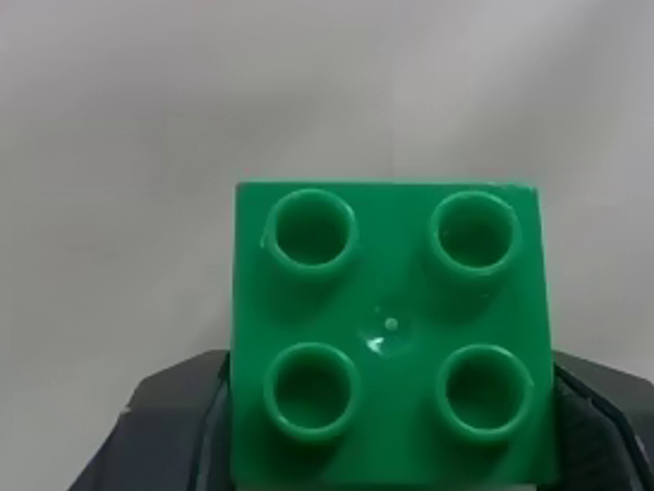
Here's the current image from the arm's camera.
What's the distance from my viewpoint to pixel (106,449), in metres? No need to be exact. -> 0.07 metres, roughly.
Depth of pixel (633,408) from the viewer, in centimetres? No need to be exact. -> About 8 centimetres from the camera.
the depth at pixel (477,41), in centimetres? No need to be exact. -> It's 14 centimetres away.
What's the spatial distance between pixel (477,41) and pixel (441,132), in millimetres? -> Roughly 17 millimetres in a straight line.
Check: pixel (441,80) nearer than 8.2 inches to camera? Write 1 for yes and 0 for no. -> 1
